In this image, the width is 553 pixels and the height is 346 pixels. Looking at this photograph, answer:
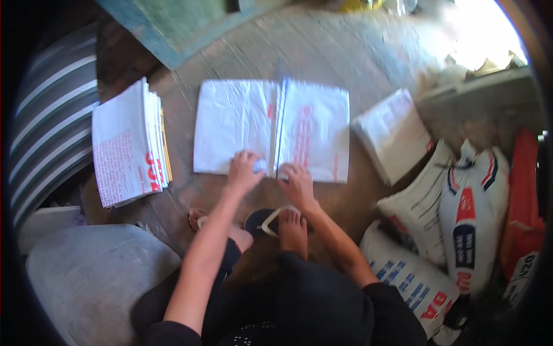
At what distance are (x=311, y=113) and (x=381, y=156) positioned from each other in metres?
0.293

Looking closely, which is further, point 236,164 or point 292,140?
point 292,140

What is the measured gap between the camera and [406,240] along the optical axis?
1.539ft

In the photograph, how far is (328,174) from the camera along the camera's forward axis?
1.935ft

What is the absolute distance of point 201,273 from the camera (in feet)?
0.841

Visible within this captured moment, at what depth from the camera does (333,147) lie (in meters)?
0.590

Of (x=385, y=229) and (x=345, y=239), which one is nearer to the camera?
(x=345, y=239)

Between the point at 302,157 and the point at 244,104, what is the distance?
27.0 centimetres

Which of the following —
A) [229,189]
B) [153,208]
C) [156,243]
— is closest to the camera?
[229,189]

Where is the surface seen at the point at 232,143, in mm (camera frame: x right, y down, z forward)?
(-157, -111, 565)

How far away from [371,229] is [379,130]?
0.374 meters

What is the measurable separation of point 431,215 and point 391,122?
1.217 ft

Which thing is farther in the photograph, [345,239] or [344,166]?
[344,166]

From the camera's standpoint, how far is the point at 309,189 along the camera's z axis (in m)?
0.527

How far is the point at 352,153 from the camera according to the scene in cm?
61.0

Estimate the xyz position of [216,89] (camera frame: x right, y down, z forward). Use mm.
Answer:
(-222, -305, 538)

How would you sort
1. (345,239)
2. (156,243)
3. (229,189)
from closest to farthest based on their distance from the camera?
(345,239), (229,189), (156,243)

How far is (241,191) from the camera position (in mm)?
461

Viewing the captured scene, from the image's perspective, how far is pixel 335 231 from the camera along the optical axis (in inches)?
16.70

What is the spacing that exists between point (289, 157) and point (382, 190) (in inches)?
14.87

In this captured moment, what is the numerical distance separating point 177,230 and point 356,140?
75.6cm

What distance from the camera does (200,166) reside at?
0.560 m

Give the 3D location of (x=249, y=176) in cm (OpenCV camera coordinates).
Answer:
(-8.6, -0.1, 49.9)
